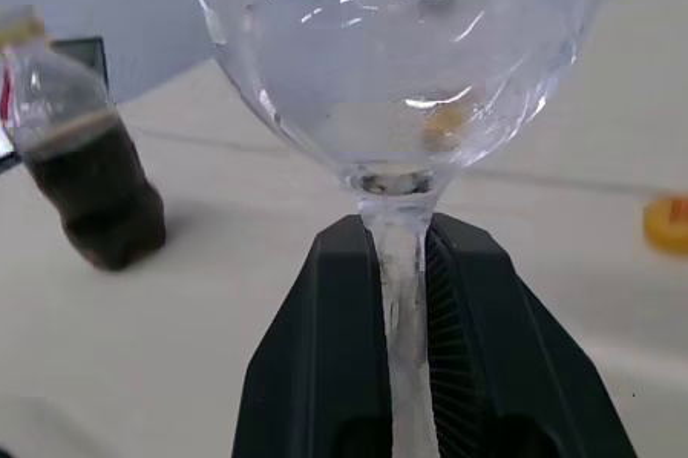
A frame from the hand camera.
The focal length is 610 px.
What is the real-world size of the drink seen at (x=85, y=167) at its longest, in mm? Approximately 92 mm.
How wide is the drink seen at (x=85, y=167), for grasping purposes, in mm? Approximately 54 mm.
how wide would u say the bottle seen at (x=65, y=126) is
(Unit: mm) Approximately 58 mm.
